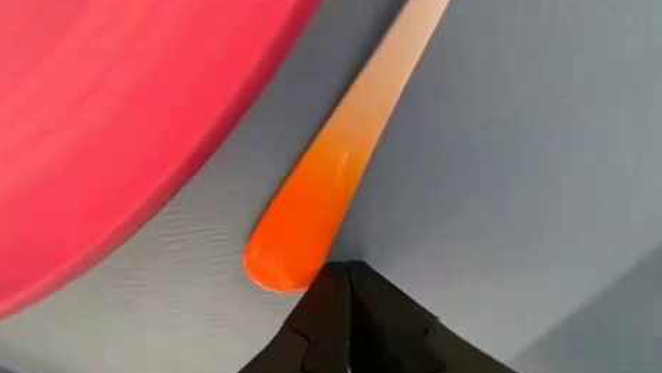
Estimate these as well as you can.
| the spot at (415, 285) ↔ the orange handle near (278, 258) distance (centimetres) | 3 |
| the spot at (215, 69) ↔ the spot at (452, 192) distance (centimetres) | 5 |
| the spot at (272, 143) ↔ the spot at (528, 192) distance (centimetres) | 5 |
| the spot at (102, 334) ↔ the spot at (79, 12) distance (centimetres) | 8 |
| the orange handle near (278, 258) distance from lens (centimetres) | 11 |
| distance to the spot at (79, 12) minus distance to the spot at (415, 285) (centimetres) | -2 |
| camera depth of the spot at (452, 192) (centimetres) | 10 |
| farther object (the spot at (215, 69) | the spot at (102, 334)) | spot at (102, 334) |
